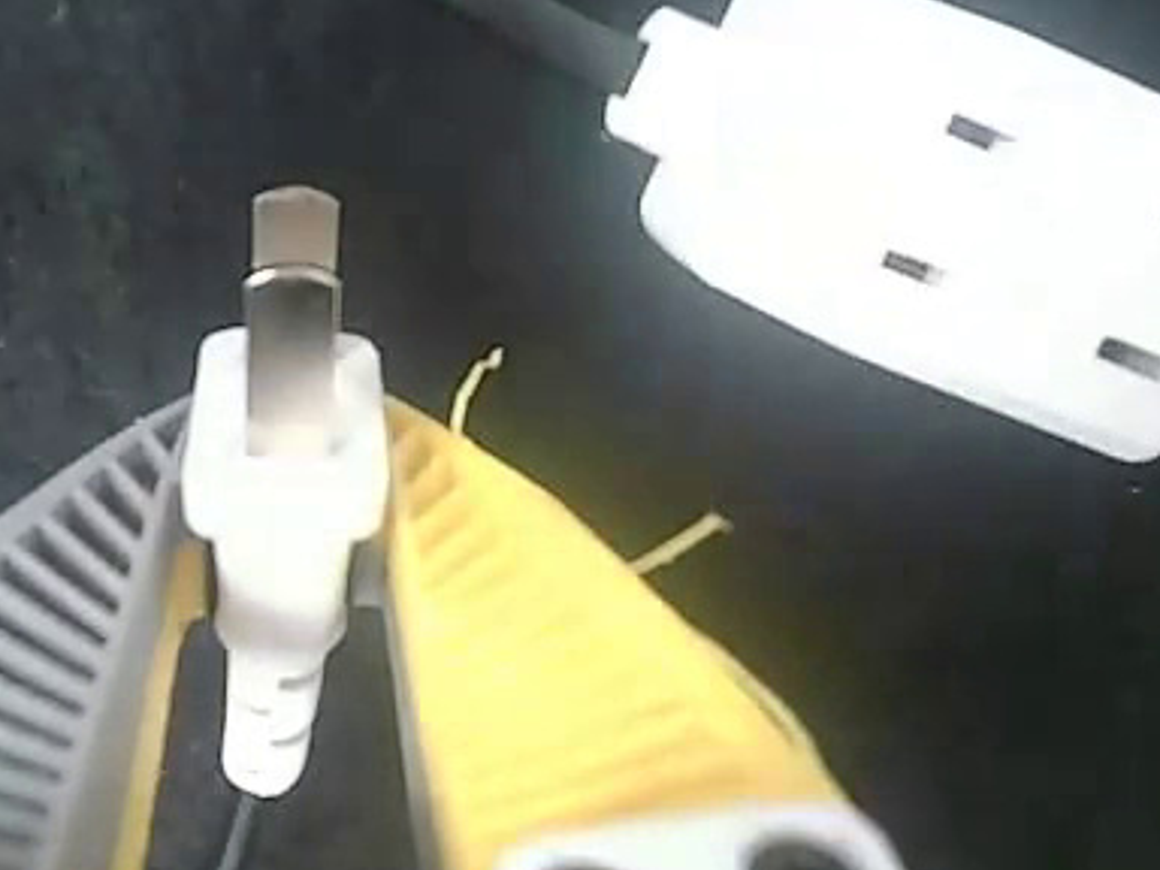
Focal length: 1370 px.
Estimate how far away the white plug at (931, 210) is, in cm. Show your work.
Real span: about 3.0 cm
Opposite edges: (866, 356), (1013, 31)
Apparent span = sqrt((1013 - 866)^2 + (356 - 31)^2) = 357 px
Depth = focal length * real span / apparent span = 1370 * 3.0 / 357 = 11.5 cm
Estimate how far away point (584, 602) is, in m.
0.099
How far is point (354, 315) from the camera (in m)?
0.138
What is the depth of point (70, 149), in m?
0.133
